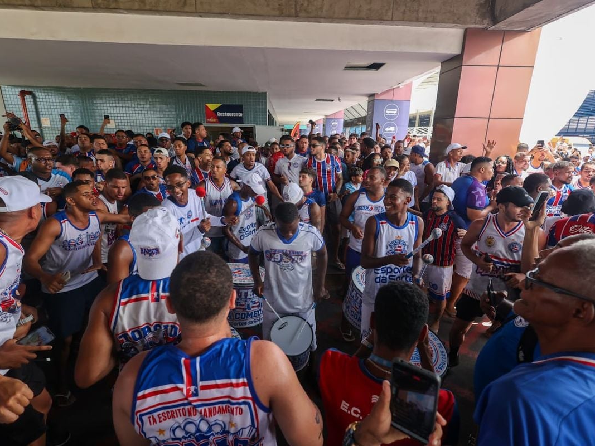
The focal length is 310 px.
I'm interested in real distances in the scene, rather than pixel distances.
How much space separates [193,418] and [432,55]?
9.01 m

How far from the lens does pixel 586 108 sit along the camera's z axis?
29982mm

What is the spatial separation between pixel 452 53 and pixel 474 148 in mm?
2375

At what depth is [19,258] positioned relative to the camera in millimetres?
2191

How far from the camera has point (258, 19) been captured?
687 centimetres

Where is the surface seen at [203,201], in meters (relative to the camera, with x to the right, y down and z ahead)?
(-1.56, -0.36, 5.16)

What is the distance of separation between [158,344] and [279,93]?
50.4ft

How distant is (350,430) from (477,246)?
3039mm

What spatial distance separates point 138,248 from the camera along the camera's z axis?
76.3 inches

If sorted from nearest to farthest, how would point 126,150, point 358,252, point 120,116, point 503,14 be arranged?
point 358,252
point 503,14
point 126,150
point 120,116

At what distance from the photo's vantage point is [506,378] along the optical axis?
48.3 inches

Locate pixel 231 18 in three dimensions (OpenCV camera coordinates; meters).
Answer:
(-1.45, -4.48, 6.79)

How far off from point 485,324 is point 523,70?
21.6 ft

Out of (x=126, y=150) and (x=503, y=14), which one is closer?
(x=503, y=14)

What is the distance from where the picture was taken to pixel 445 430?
1.55m

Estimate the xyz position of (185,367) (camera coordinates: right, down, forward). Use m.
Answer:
(-0.48, 0.61, 1.32)

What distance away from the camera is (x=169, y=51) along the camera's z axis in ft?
24.1

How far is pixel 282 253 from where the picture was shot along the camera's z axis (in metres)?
3.28

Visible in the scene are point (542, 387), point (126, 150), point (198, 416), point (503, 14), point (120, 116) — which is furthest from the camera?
point (120, 116)

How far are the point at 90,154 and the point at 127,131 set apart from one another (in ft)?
6.76

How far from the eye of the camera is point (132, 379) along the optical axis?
1367mm

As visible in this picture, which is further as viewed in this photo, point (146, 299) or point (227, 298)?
point (146, 299)
